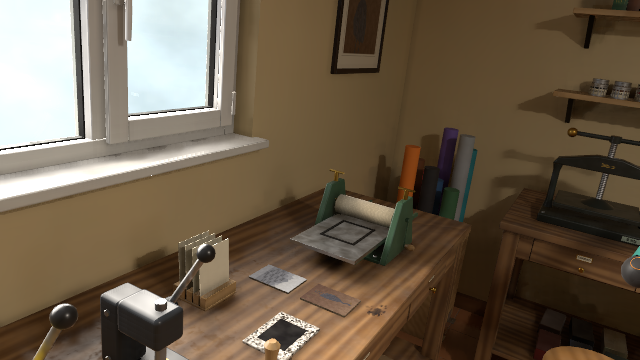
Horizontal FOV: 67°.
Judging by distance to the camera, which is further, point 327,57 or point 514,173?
point 514,173

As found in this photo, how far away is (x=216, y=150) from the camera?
152.2cm

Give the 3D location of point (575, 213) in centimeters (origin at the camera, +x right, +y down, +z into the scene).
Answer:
(117.4, 15.4, 220.9)

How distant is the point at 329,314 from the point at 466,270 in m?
1.937

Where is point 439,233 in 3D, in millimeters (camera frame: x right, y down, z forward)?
(474, 212, 1907)

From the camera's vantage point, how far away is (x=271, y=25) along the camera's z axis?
5.557 ft

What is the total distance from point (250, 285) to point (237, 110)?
68.3 centimetres

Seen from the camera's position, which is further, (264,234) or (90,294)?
(264,234)

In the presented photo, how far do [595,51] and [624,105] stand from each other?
386 millimetres

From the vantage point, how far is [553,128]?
2.578 metres

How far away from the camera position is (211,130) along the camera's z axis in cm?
168.0

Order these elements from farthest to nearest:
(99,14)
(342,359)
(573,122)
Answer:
(573,122) → (99,14) → (342,359)

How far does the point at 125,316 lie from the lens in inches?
35.28

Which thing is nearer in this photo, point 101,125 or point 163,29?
point 101,125

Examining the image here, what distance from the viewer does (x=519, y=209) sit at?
231.0cm

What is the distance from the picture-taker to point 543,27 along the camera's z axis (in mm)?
2506

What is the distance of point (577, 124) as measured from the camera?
2.517m

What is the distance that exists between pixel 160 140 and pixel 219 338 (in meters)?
0.665

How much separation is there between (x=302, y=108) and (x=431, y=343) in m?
1.188

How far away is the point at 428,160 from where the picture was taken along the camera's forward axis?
116.84 inches

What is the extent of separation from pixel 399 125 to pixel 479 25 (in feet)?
2.405

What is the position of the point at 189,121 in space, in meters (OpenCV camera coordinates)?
(-0.420, -0.188, 1.548)

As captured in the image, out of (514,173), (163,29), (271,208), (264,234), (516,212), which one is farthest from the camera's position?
(163,29)
